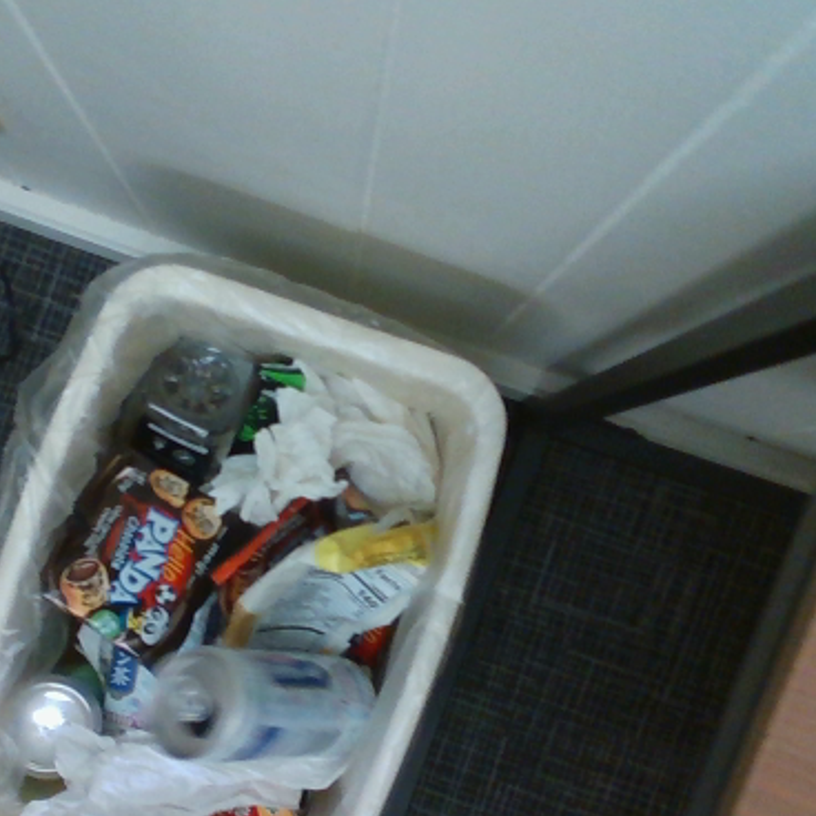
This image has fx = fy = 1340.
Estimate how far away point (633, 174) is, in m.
0.47
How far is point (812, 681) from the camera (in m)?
0.31
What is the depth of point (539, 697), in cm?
104.6
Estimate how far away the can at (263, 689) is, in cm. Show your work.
Physical size ≈ 5.1 cm
Opposite edges: (259, 758), (266, 652)
Size in pixels = √((266 - 259)² + (758 - 652)²) = 106 px
Depth = focal length × physical size / size in pixels = 1340 × 5.1 / 106 = 64.5 cm
